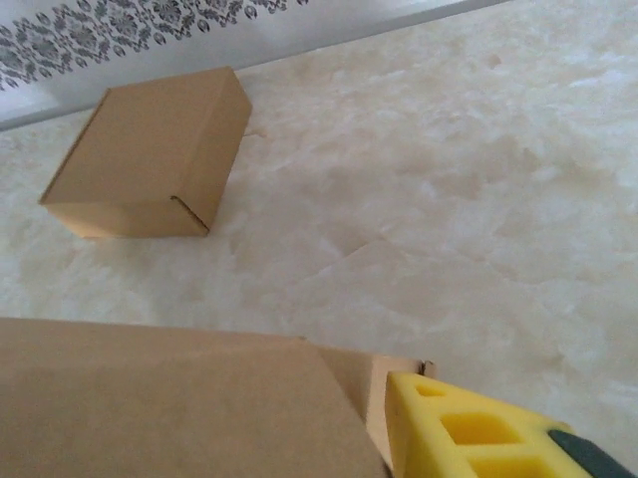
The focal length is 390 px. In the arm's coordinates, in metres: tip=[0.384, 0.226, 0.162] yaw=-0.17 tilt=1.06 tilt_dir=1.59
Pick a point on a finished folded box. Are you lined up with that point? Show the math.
Finished folded box: at (151, 153)
Going straight down, the gripper lands at: (408, 450)
Gap right in the picture: about -0.181 m
Gap up in the picture: about 0.227 m
Picture right, in the arm's axes = (cos(yaw), sin(yaw)) = (cos(-0.17), sin(-0.17)) = (0.986, -0.169)
Picture up, in the arm's axes = (-sin(yaw), cos(yaw)) = (0.169, 0.986)
Move = gap right * picture right + gap up * picture up = -0.181 * (0.986, -0.169) + 0.227 * (0.169, 0.986) = (-0.140, 0.254) m
New position = tip + move = (0.384, 0.226) + (-0.140, 0.254) = (0.244, 0.480) m
Distance to move = sqrt((-0.140)^2 + 0.254^2) = 0.290 m
Lined up (within 0.02 m)? 0.290 >= 0.02, so no
